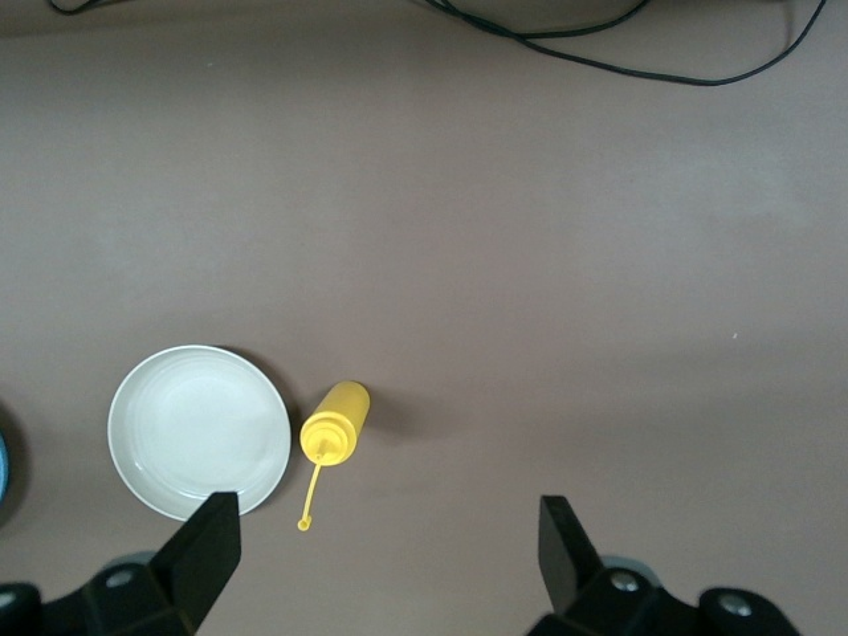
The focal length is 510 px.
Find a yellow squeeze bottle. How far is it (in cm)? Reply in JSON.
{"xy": [331, 431], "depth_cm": 42.5}
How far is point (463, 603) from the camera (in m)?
0.60
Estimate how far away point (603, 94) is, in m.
0.55
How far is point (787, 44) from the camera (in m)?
0.54
